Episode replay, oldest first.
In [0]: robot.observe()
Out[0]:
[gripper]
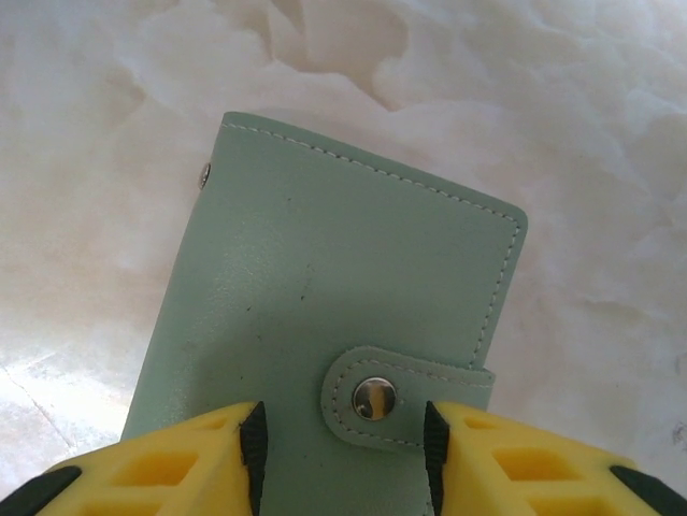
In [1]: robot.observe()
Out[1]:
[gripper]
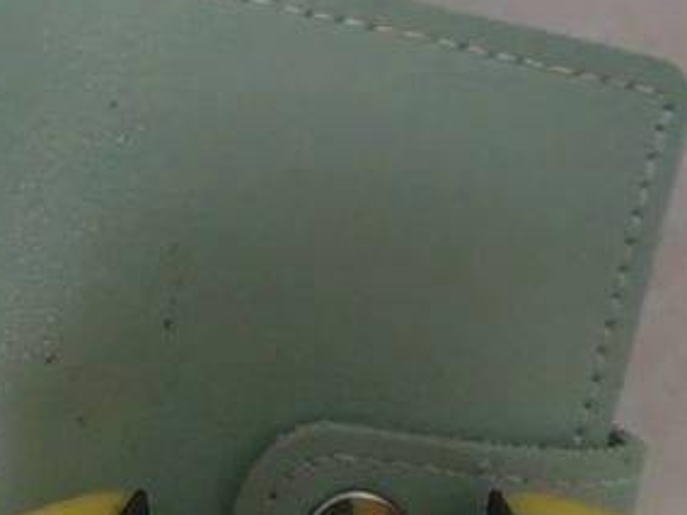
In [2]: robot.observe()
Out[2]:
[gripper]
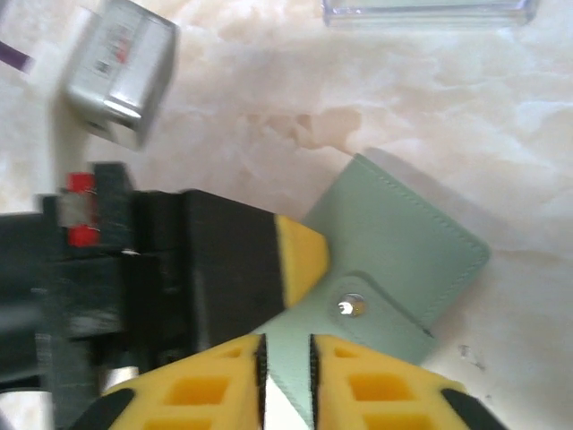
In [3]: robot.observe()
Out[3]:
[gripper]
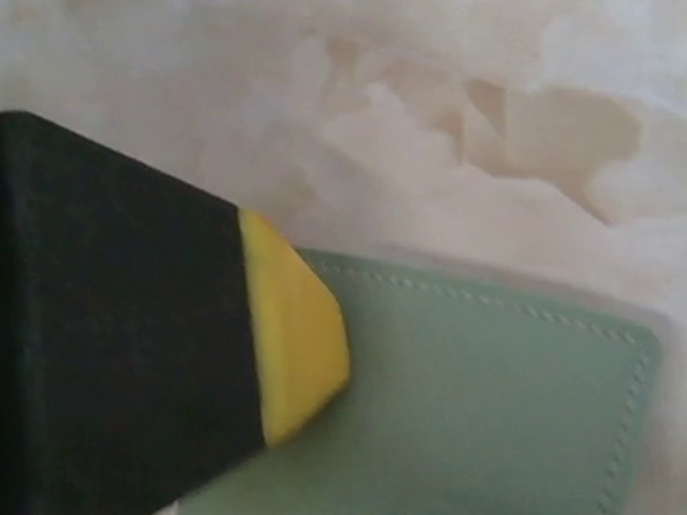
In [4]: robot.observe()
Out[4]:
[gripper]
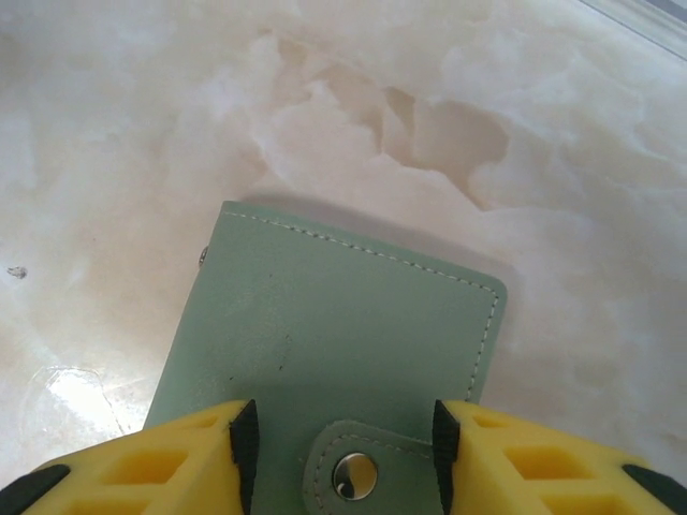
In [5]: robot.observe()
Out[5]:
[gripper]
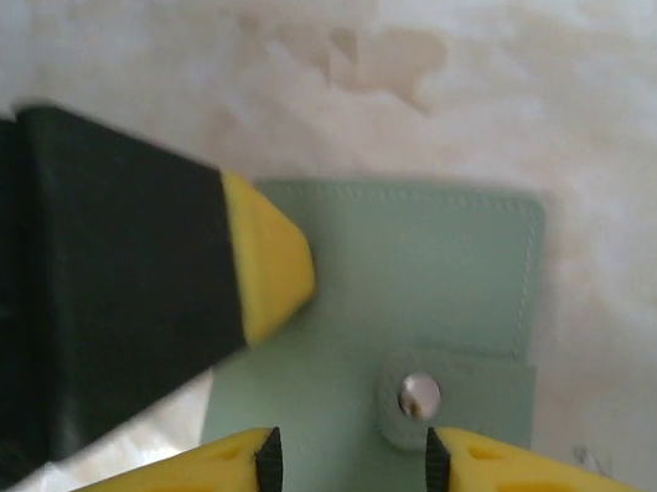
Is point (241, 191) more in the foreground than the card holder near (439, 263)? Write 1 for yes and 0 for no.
1

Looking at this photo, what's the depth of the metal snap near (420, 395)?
11.7 centimetres.

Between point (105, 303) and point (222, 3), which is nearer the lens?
Point (105, 303).

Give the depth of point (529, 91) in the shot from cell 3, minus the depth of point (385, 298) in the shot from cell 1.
7.2 centimetres.

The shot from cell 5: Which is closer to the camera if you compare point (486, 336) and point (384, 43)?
Point (486, 336).

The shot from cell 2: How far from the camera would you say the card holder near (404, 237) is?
15.2 centimetres.

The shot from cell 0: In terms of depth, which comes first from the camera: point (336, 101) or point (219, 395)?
Point (219, 395).

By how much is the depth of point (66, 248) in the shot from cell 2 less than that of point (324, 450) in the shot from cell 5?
3.3 centimetres.

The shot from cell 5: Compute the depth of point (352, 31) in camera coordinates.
16.2 centimetres.

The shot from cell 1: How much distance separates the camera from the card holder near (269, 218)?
9.5 centimetres.

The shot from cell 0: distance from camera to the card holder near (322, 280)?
9.6 centimetres.

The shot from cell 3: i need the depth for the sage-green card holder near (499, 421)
14.2 centimetres.

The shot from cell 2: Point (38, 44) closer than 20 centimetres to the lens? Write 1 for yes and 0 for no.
0

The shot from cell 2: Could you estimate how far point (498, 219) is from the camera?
14.8 centimetres.

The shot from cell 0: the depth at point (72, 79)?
10.4 centimetres.

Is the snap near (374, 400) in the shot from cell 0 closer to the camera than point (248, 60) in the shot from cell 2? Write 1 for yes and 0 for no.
1

